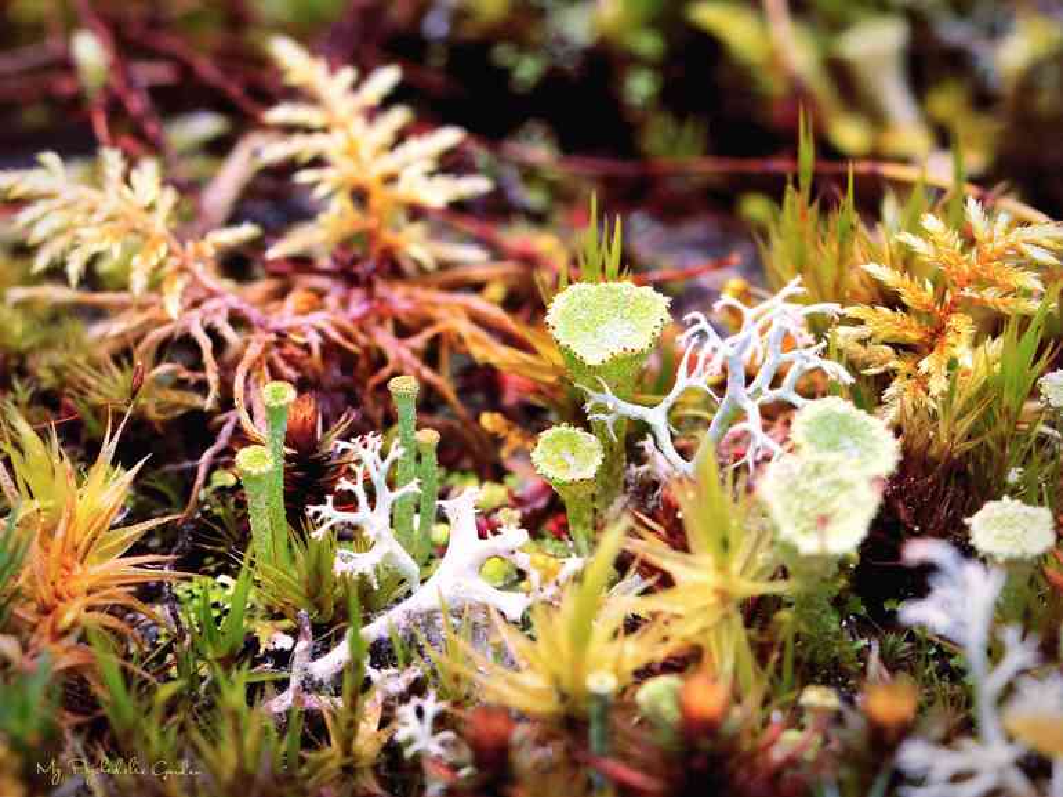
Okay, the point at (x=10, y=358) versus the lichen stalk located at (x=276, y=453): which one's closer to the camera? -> The lichen stalk located at (x=276, y=453)
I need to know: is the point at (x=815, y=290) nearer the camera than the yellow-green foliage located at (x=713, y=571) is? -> No
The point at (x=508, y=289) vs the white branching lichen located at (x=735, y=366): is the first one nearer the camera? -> No
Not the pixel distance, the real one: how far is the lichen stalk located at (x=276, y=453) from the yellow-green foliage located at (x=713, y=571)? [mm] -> ~32 millimetres
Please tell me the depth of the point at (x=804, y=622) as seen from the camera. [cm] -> ~10.6 centimetres
